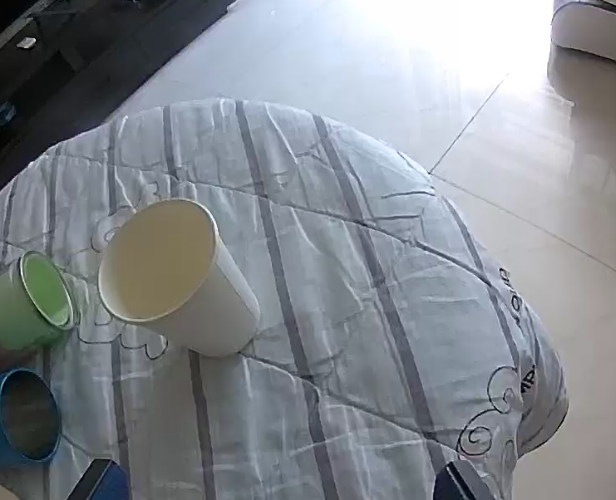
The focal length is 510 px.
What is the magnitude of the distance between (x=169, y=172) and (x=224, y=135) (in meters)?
0.055

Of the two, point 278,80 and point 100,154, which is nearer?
point 100,154

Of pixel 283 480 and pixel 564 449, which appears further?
pixel 564 449

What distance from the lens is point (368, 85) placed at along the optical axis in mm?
1492

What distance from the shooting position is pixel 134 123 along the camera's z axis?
47.5 centimetres

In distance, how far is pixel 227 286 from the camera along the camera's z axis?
262 millimetres

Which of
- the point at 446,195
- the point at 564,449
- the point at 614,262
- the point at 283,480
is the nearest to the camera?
the point at 283,480

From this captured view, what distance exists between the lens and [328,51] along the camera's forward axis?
64.34 inches

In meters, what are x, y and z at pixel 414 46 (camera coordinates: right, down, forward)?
(0.345, -0.668, 1.554)

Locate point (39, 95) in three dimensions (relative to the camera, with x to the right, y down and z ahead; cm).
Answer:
(-91.6, -57.7, 157.0)

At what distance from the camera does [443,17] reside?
1.619 m

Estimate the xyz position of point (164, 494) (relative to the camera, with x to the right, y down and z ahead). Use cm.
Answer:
(-8.5, 14.3, 27.0)

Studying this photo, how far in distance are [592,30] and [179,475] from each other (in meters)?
1.593

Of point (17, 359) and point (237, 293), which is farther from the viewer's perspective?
point (17, 359)

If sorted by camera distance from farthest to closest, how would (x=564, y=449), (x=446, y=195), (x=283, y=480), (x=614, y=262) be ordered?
(x=446, y=195) → (x=614, y=262) → (x=564, y=449) → (x=283, y=480)

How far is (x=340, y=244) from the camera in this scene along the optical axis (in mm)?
331

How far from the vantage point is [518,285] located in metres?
1.040

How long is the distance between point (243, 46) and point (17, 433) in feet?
5.680

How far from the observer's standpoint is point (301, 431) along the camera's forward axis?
0.895 feet

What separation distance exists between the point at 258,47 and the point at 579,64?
1.077 metres

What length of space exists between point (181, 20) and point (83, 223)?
1.663m

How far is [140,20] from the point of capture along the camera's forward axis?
1681mm

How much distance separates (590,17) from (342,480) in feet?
5.029
